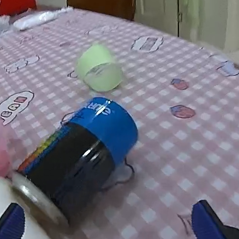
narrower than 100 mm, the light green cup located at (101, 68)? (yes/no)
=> yes
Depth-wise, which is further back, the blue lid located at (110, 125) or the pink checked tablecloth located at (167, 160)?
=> The pink checked tablecloth is more distant.
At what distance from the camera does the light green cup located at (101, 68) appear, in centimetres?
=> I'd estimate 31.4 cm.
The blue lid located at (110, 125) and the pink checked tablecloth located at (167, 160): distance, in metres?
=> I'd say 0.079 m.
